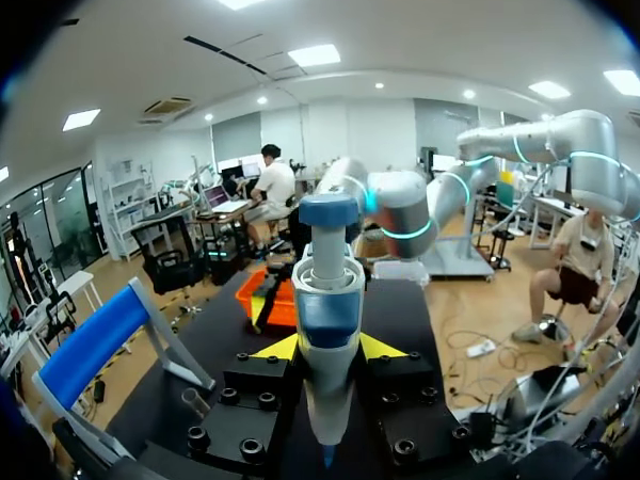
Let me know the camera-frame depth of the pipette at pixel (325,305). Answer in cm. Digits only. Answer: 7.5
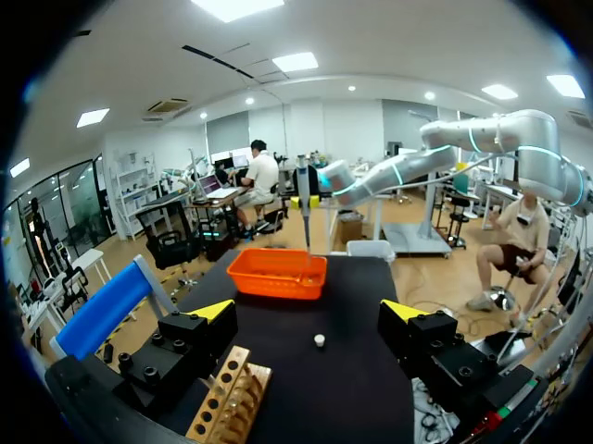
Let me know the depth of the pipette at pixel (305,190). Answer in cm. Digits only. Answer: 44.5
